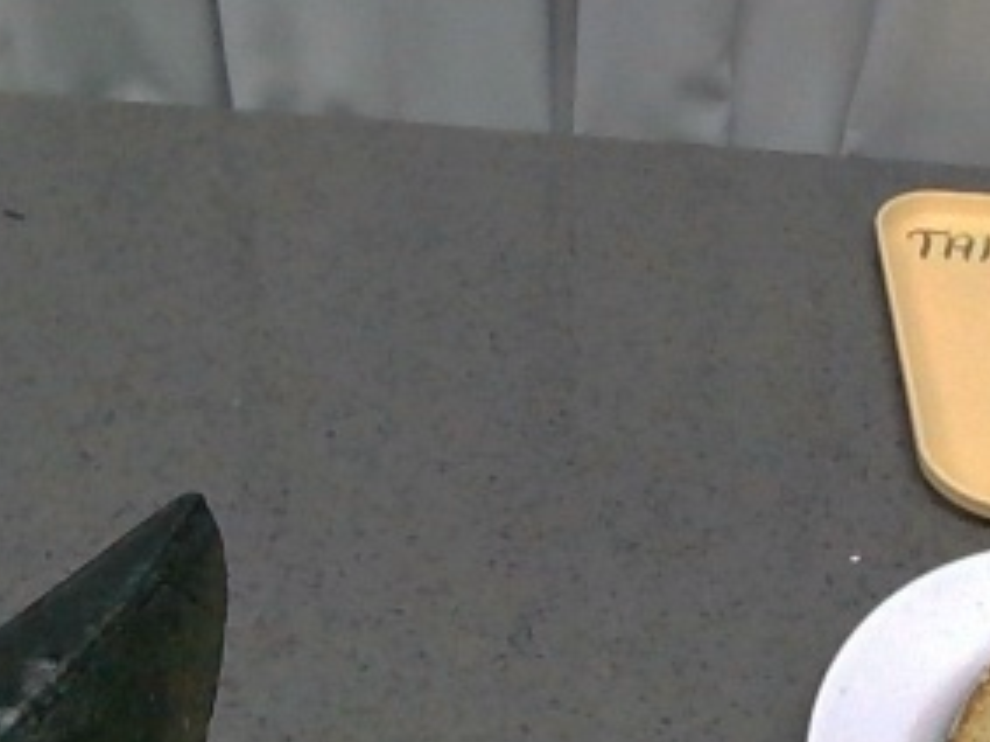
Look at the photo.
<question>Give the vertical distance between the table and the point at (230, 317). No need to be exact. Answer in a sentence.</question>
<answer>It's 0 cm up.</answer>
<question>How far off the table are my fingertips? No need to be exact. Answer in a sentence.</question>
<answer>The tips are 27 cm up.</answer>
